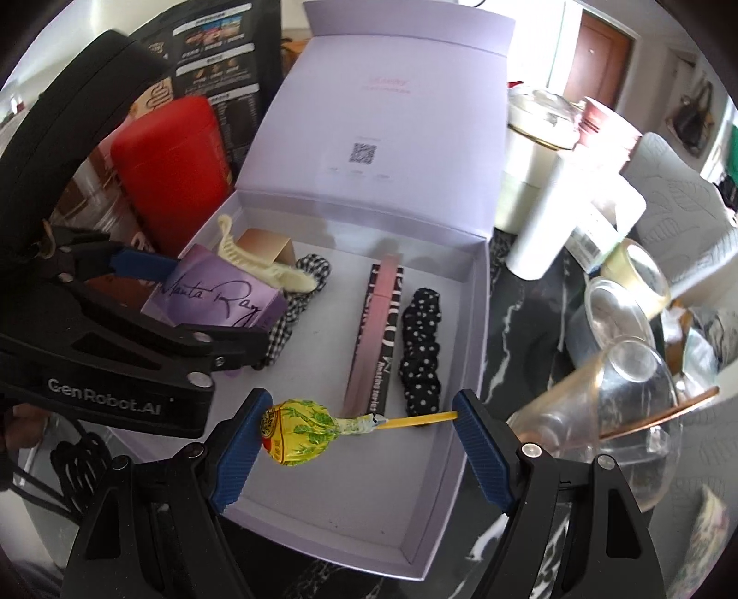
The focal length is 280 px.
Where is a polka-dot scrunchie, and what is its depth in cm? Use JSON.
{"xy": [422, 350], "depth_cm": 18.1}
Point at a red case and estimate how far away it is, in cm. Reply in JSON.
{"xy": [171, 171], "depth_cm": 16.4}
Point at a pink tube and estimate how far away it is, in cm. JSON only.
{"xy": [374, 332], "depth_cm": 18.1}
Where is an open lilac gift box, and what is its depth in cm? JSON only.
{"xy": [480, 323], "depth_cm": 16.4}
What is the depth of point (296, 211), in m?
0.23
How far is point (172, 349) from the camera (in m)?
0.08
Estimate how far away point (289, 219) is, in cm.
23.8
